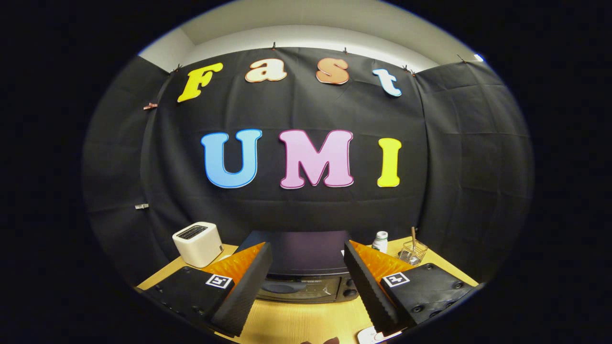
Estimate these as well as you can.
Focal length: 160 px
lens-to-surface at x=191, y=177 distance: 684 mm
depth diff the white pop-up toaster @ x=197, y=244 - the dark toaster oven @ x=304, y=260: 84 mm
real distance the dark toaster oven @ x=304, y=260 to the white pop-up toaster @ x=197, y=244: 412 mm
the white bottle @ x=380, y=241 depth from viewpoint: 437 mm
